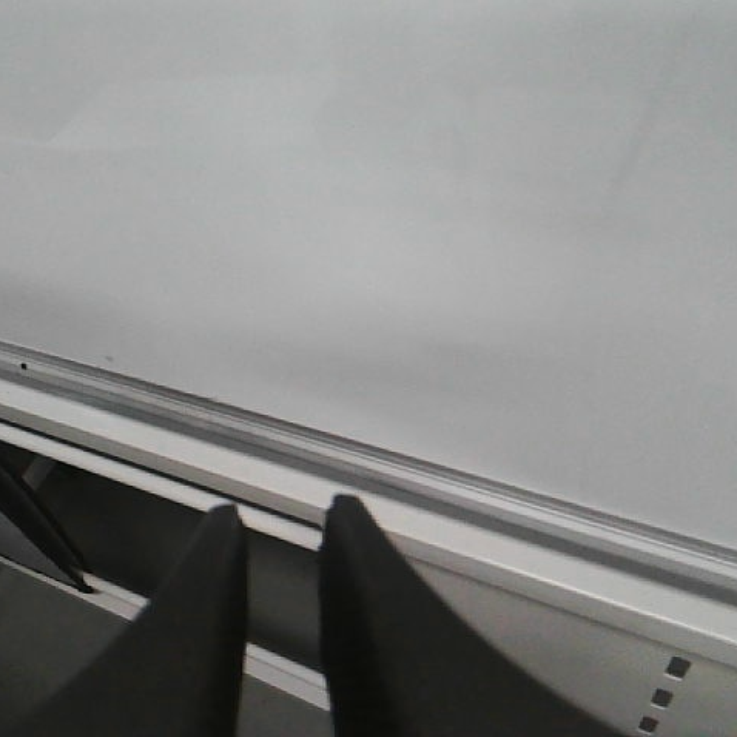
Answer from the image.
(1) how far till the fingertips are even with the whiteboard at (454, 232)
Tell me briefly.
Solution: Close to 8.7 cm.
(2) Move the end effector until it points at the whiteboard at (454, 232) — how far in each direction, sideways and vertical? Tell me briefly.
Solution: It needs 4.2 cm to the right and 3.3 cm up.
